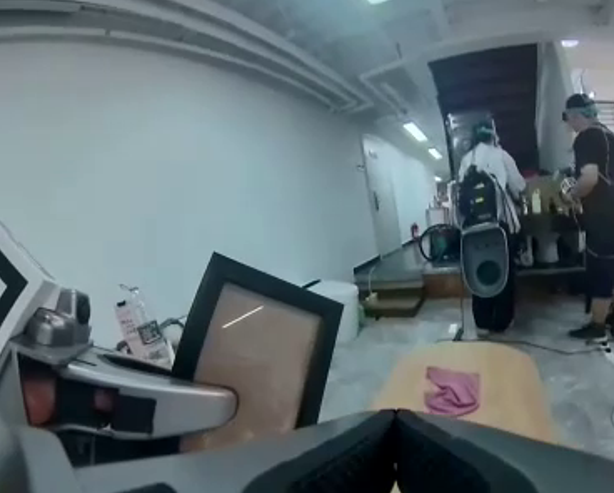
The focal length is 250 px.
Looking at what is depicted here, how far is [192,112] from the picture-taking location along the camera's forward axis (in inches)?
69.00

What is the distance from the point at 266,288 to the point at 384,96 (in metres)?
3.521

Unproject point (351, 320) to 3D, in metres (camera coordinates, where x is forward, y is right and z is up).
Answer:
(1.945, 0.336, -0.586)

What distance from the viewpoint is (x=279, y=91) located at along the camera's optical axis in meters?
2.457

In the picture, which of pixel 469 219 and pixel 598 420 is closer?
pixel 598 420

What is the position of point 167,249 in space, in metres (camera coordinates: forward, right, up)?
(1.541, -0.838, 0.000)

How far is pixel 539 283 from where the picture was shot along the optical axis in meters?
1.637

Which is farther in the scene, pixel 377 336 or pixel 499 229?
pixel 377 336

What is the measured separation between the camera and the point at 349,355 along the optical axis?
174.7 centimetres

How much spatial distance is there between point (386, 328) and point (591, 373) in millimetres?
1574

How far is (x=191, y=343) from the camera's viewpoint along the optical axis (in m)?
0.164

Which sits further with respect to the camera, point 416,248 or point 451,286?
point 416,248

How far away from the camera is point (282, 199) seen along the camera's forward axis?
235.2cm

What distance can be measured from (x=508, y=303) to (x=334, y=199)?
2197mm

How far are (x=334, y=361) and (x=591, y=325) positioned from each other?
187.4 cm

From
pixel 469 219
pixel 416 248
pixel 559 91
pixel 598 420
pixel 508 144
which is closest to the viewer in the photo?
pixel 598 420

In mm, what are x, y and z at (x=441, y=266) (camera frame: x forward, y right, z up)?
(2511, 1471, -192)

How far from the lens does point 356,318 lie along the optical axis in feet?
6.525

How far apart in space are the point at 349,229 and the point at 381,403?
8.843 ft

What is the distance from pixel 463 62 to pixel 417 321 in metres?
2.831

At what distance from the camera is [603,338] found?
76.4cm

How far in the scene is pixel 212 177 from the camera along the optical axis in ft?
6.053

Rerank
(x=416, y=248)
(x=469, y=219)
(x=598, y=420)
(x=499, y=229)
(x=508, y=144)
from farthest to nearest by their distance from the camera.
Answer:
(x=416, y=248), (x=508, y=144), (x=469, y=219), (x=499, y=229), (x=598, y=420)
